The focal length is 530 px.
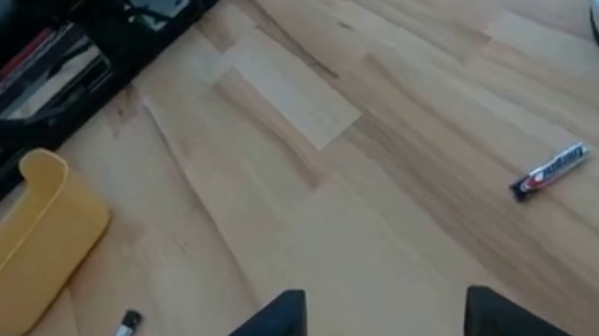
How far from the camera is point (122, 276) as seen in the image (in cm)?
41.6

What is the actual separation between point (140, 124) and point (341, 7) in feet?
0.753

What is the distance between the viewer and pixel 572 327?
22.5cm

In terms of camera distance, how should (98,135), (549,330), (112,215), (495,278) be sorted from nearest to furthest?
(549,330), (495,278), (112,215), (98,135)

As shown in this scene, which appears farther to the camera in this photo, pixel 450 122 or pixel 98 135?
pixel 98 135

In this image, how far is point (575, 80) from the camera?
0.304m

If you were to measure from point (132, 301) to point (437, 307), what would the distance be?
0.236m

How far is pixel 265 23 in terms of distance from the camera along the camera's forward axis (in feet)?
1.739

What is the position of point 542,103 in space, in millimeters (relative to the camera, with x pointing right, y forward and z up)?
(143, 306, 38)

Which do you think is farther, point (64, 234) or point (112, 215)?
point (112, 215)

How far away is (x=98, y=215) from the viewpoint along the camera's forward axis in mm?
449

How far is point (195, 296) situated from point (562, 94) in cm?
26.6

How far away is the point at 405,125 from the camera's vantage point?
0.353m

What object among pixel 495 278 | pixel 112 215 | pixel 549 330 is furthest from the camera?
pixel 112 215

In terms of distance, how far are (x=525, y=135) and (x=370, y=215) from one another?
0.330ft

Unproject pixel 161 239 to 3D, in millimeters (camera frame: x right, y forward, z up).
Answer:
(-109, 418, -57)

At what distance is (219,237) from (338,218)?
0.097 metres

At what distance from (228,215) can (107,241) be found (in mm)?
130

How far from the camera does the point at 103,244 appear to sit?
0.455 meters

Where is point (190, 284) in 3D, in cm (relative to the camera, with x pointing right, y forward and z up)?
(-7.7, 37.0, -8.3)

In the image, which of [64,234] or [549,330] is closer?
[549,330]

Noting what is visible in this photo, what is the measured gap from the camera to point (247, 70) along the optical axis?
49.8cm

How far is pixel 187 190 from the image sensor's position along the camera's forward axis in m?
0.438
